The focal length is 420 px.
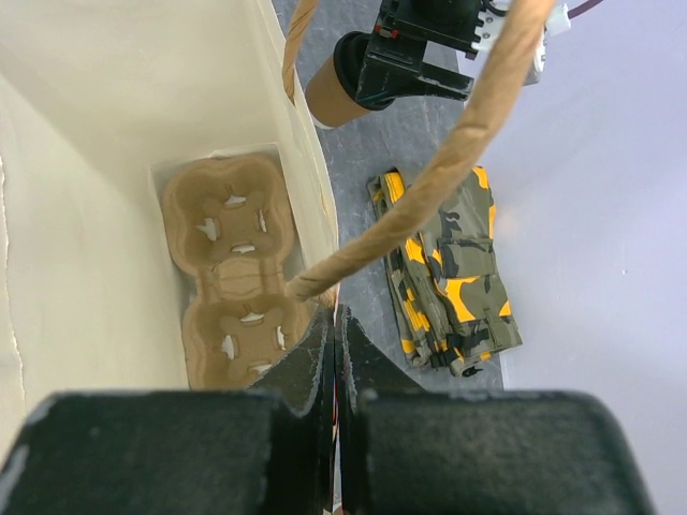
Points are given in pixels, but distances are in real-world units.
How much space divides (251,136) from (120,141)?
9.8cm

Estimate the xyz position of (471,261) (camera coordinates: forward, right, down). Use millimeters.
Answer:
(615, 191, 4)

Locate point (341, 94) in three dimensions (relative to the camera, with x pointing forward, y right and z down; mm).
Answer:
(459, 0, -180)

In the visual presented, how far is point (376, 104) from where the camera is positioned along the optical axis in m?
0.460

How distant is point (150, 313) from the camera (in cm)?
30.4

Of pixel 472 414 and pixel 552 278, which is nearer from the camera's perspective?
pixel 472 414

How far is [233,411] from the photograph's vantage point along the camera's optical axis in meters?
0.033

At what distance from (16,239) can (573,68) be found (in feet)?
2.383

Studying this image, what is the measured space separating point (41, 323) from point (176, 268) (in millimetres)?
160

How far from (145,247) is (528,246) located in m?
0.576

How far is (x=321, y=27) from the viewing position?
56.5 cm

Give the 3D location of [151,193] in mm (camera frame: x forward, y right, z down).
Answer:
(341, -155, -53)

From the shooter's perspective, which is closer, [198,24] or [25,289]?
[25,289]

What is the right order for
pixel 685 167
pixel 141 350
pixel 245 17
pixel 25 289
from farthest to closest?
pixel 685 167 > pixel 141 350 > pixel 245 17 > pixel 25 289

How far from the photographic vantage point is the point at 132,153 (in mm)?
311

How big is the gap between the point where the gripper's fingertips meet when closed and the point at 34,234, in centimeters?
16.5

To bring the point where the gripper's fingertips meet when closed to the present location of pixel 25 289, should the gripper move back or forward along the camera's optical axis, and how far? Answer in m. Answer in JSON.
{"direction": "forward", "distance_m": 0.046}

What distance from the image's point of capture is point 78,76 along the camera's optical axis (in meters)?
0.238

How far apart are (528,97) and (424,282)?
15.20 inches

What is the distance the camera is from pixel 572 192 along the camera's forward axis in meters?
0.627

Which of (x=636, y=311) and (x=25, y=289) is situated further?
(x=636, y=311)

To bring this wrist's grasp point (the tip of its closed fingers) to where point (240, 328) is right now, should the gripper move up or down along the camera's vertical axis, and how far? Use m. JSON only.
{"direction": "down", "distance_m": 0.038}

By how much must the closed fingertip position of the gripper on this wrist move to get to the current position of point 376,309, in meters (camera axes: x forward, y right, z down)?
(0.385, 0.046, 0.044)

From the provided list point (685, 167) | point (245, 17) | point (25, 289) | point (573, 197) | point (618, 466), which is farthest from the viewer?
point (573, 197)

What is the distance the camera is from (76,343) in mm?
222

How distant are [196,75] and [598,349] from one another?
612 mm

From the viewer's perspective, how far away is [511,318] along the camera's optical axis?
63.6 cm
